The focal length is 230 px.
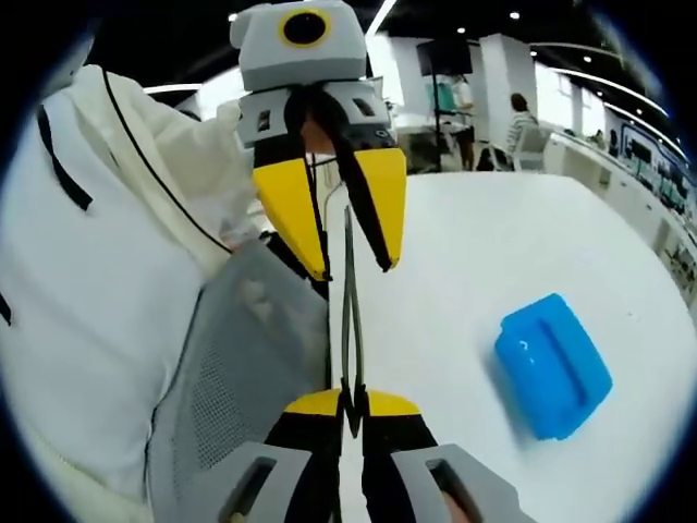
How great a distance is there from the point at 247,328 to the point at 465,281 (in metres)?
0.323

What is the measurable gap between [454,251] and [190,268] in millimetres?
414

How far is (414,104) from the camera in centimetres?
315.6

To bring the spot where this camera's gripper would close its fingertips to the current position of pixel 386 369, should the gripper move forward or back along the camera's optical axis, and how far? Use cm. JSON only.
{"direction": "forward", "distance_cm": 14.2}

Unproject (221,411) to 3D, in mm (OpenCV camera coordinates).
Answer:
(-126, 128, 174)

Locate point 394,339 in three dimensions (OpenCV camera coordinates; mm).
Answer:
(59, 78, 297)

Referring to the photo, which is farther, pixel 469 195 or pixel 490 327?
pixel 469 195

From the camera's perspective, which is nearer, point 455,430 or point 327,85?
point 327,85

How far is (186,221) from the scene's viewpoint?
0.666 feet

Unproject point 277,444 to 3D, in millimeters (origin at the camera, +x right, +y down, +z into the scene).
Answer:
(-23, 50, 56)

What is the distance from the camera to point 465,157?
2.007 metres

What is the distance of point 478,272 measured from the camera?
13.72 inches

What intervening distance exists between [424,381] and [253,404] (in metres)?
0.196

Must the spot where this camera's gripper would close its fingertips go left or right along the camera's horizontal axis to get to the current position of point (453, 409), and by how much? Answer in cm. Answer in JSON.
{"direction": "right", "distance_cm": 11.3}

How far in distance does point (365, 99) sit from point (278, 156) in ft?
0.206

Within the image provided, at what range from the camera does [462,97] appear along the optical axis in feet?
5.004

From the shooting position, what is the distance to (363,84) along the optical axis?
102mm

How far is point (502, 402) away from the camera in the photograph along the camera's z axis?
0.658ft

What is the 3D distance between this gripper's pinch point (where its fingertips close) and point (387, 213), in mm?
99

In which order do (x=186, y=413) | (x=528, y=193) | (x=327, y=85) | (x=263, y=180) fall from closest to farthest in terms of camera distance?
(x=263, y=180)
(x=327, y=85)
(x=186, y=413)
(x=528, y=193)

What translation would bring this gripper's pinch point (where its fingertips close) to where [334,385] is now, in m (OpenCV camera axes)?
(-0.023, 0.067, 0.138)

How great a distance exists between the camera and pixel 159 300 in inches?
6.02

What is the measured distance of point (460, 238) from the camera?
421 mm

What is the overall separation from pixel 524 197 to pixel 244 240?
72.3 centimetres

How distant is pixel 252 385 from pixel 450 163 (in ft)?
7.929

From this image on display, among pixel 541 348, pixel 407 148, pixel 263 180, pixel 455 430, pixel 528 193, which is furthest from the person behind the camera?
pixel 407 148

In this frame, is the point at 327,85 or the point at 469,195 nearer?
the point at 327,85
